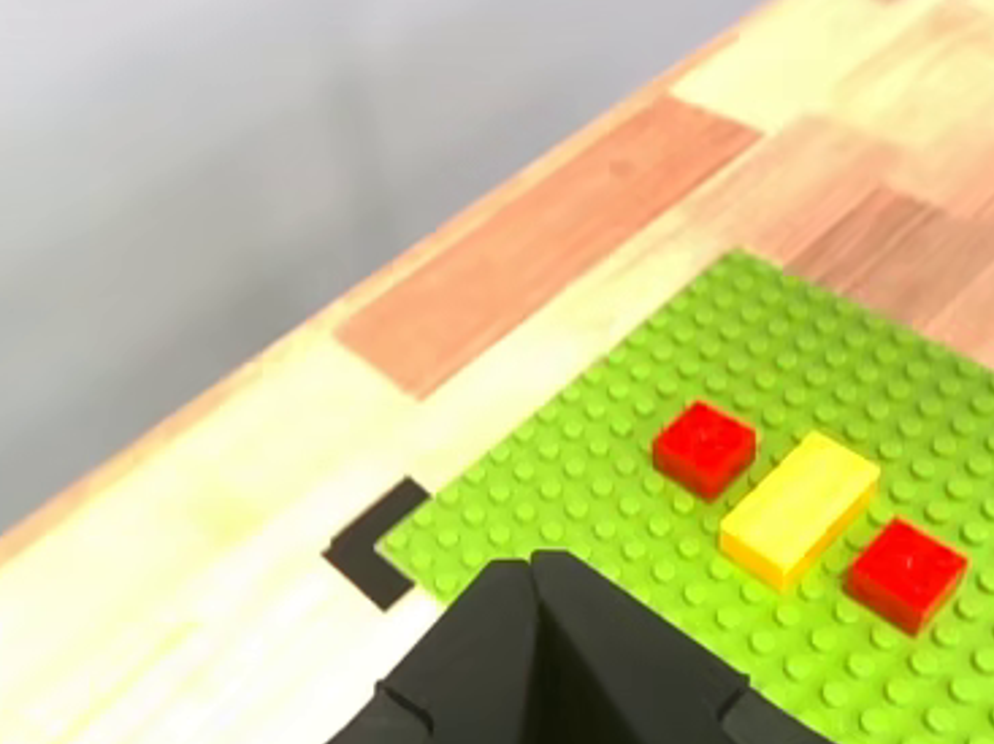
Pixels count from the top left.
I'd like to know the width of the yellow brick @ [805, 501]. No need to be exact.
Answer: 36 mm
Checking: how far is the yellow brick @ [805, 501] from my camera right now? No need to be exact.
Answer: 431 mm
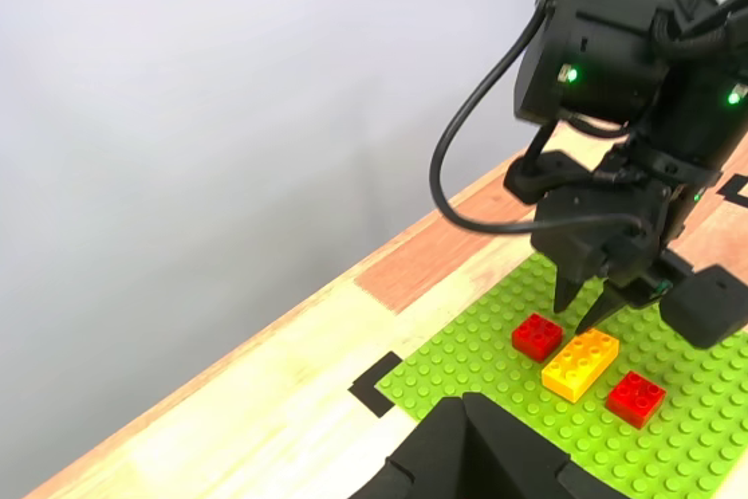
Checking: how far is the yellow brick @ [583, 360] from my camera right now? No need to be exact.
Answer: 431 mm
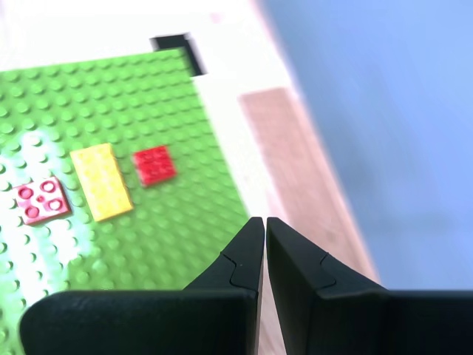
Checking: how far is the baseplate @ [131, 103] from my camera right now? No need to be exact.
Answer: 305 mm
